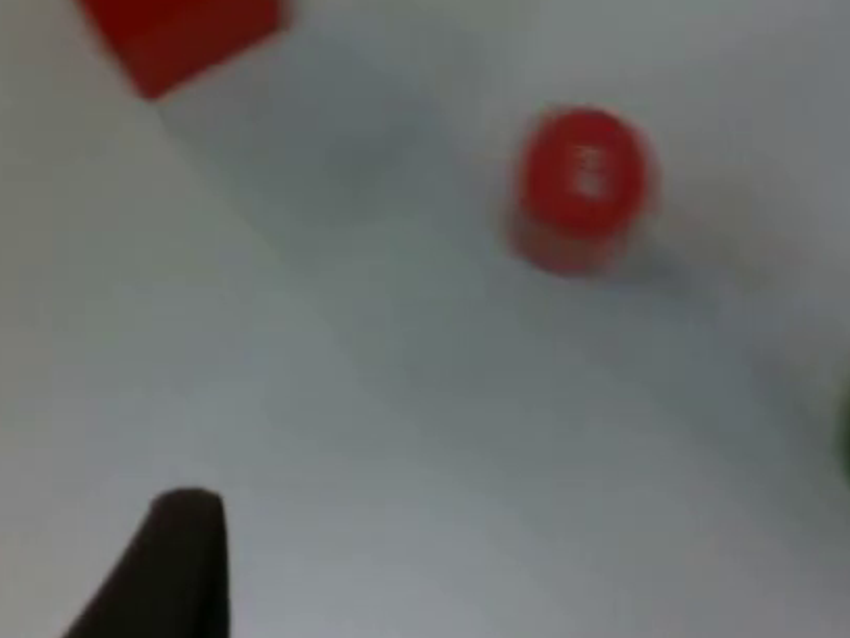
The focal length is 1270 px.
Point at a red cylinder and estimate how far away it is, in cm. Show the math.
Location: (584, 172)
Opposite edges: (520, 162), (635, 220)
Size in pixels = √((635 - 520)² + (220 - 162)²) = 129 px
Real size ≈ 2.8 cm
Distance from the camera = focal length × real size / size in pixels = 1270 × 2.8 / 129 = 27.6 cm
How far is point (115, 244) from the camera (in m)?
0.35
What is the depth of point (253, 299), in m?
0.34
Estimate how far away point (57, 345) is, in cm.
34.2
